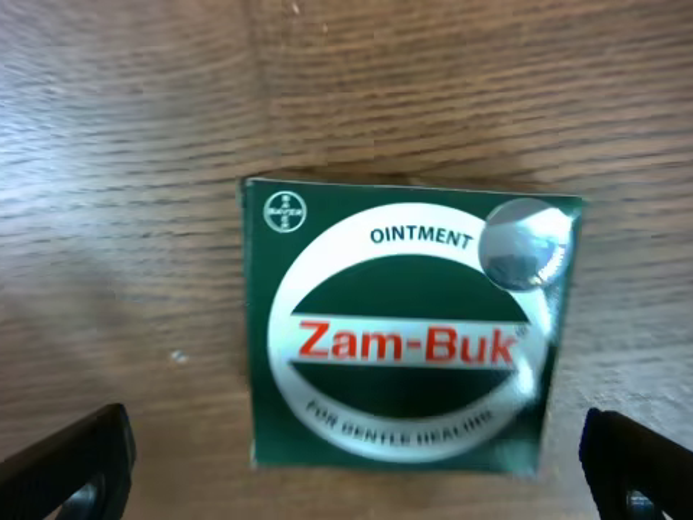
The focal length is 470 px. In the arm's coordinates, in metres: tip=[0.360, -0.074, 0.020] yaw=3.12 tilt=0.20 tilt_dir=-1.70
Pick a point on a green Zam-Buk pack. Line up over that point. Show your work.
Green Zam-Buk pack: pixel (407, 279)
Spot straight below the gripper: (368, 424)
Offset right in the image ≈ 0.007 m
Offset up in the image ≈ 0.031 m
Image right, in the arm's axes = (cos(yaw), sin(yaw)) = (cos(3.12), sin(3.12)) = (-1.000, 0.022)
Image up, in the arm's axes = (-sin(yaw), cos(yaw)) = (-0.022, -1.000)
Move = offset right · image right + offset up · image up = 0.007 · (-1.000, 0.022) + 0.031 · (-0.022, -1.000) = (-0.008, -0.031) m
Target = tip + move = (0.360, -0.074) + (-0.008, -0.031) = (0.352, -0.105) m
Distance to move = √((-0.008)² + (-0.031)²) = 0.032 m
Already lined up (within 0.02 m)? 0.032 ≥ 0.02, so no
